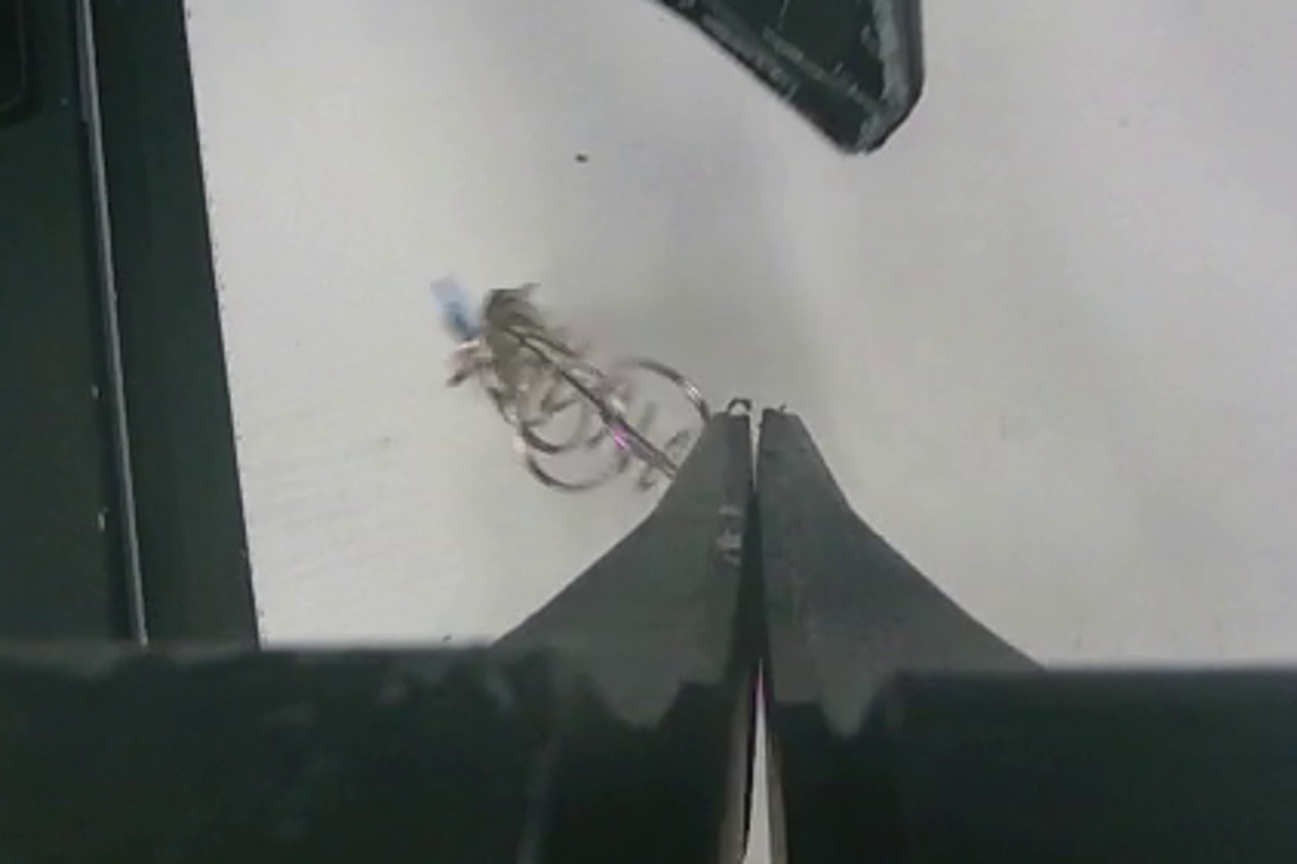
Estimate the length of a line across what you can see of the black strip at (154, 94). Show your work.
Actual size ≈ 3.0 cm
Edges: (100, 101), (192, 90)
Size in the image = sqrt((192 - 100)^2 + (101 - 90)^2) = 93 px
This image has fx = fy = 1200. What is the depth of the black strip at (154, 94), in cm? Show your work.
Depth = focal length * actual size / size in the image = 1200 * 3.0 / 93 = 38.7 cm
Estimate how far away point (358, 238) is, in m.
0.38
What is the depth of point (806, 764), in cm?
4.3
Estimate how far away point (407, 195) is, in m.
0.39
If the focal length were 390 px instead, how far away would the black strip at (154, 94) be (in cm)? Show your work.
Depth = focal length * actual size / size in the image = 390 * 3.0 / 93 = 12.6 cm
